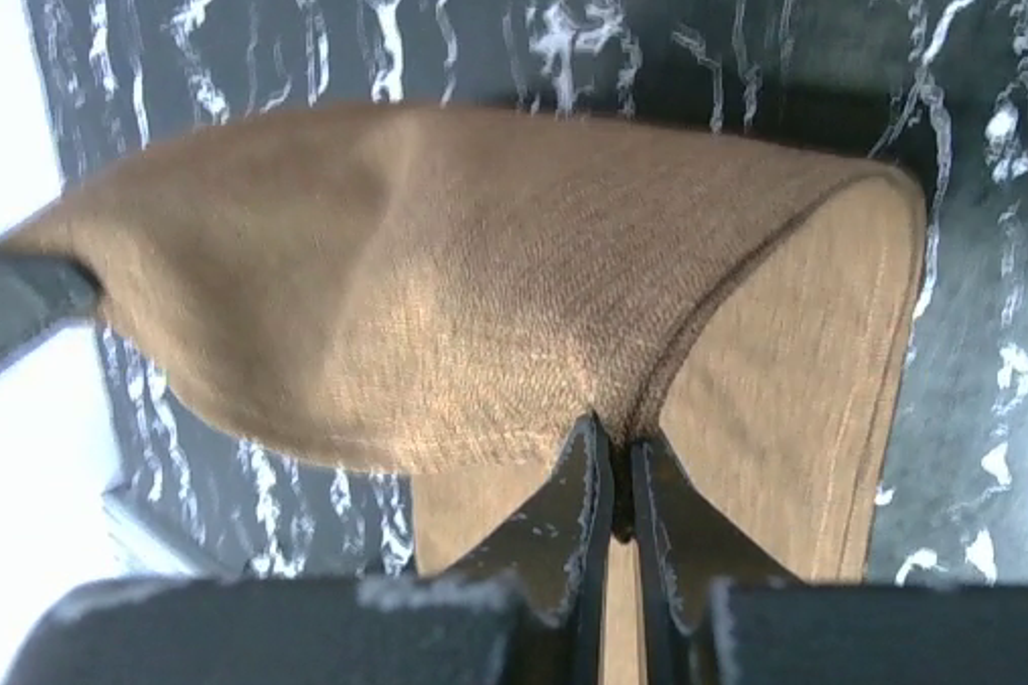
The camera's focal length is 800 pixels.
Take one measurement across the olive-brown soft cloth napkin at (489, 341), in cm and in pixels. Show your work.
True size: about 23.9 cm
Edge pixels: (112, 324), (900, 360)
Size in pixels = sqrt((900 - 112)^2 + (360 - 324)^2) = 789 px
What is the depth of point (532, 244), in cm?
17.2
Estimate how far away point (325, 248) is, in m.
0.21
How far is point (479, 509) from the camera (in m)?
0.40
